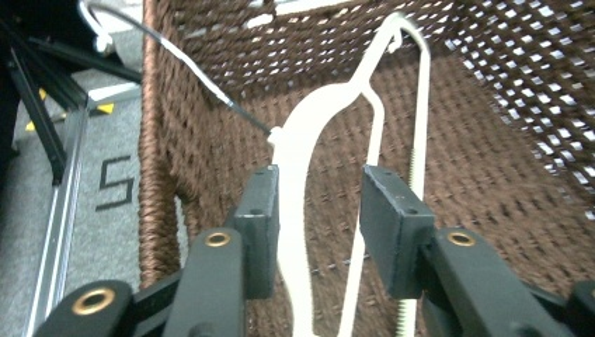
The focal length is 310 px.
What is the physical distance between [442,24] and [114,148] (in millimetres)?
1119

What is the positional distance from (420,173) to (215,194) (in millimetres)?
158

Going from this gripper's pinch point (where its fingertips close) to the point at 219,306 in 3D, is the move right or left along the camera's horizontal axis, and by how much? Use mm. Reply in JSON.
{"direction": "left", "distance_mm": 23}

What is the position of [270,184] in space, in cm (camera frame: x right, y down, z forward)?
(-0.9, 0.5, 9.4)

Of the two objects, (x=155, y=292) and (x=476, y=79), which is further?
(x=476, y=79)

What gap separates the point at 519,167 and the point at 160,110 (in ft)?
0.834

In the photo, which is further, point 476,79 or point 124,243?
point 124,243

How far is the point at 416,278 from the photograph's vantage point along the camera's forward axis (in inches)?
3.06

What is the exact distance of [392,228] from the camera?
7.9cm

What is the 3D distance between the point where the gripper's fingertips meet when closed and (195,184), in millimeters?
107

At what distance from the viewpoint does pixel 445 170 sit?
237 millimetres

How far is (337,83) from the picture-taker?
289 millimetres

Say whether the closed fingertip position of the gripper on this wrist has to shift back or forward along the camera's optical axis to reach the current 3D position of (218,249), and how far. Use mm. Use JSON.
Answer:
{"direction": "back", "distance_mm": 46}

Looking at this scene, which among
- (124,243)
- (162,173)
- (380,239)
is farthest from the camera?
(124,243)

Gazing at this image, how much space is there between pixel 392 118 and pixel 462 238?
0.210m

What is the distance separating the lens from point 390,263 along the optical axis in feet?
0.260

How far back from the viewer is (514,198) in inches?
8.68

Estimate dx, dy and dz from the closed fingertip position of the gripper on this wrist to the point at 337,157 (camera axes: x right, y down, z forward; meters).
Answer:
(0.023, -0.016, 0.137)

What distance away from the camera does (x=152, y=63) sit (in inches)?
6.10

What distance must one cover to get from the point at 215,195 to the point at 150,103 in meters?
0.099

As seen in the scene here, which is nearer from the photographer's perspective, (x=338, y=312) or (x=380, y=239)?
(x=380, y=239)

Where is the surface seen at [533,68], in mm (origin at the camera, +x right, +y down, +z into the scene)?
(181, -77, 231)

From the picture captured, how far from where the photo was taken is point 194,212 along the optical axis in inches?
6.97

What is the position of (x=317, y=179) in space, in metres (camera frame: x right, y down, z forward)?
(0.016, 0.008, 0.243)

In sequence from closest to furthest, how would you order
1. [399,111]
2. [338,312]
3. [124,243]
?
[338,312] → [399,111] → [124,243]

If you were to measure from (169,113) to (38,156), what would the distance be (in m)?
1.230

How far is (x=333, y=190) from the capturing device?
0.237 meters
